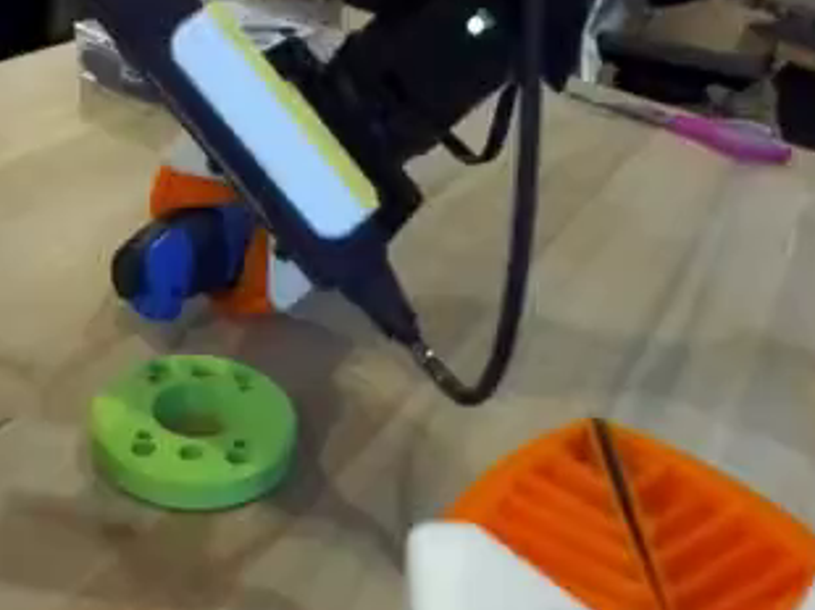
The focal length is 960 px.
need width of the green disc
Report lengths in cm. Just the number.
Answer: 8.5
